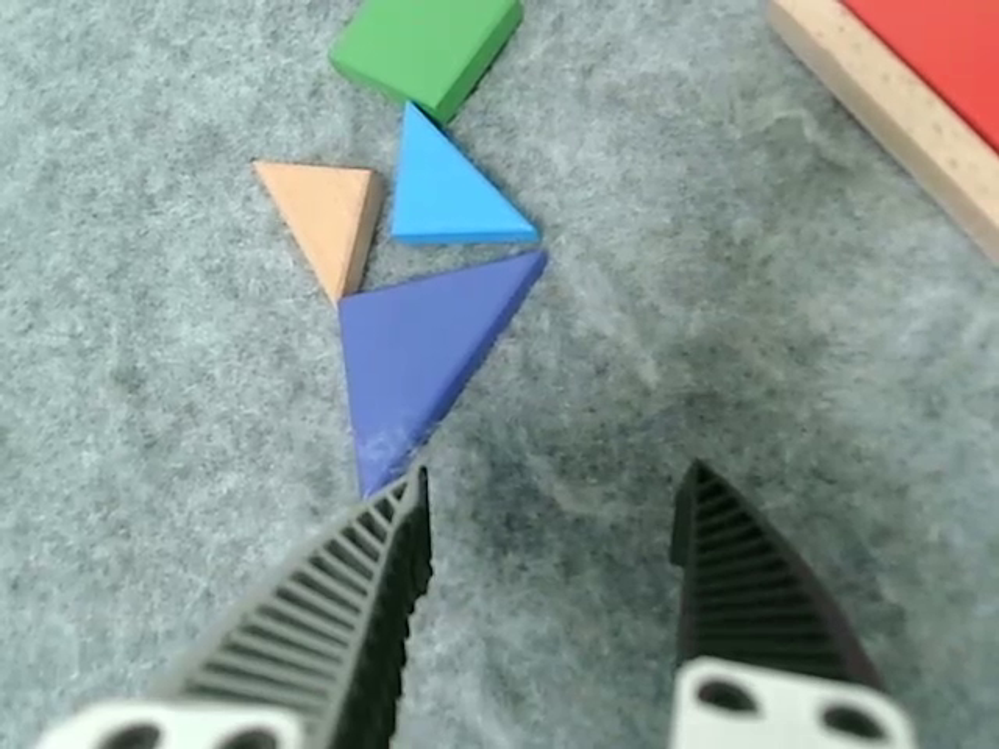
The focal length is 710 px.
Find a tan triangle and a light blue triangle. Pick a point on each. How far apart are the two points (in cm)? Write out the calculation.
Tan triangle: at (328, 203), depth ≈ 15.1 cm
Light blue triangle: at (445, 203), depth ≈ 14.4 cm
Offset in the image plane ≈ 2.5 cm
Depth offset = 15.1 - 14.4 = 0.7 cm
Total distance = √(offset in the image plane² + depth offset²) = √(2.5² + 0.7²) = 2.6 cm
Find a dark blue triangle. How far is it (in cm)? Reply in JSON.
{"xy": [417, 336], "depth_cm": 13.6}
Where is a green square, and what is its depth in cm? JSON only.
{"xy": [425, 53], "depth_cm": 15.4}
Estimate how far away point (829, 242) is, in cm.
13.1
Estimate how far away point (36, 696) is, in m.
0.15
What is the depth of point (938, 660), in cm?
11.2
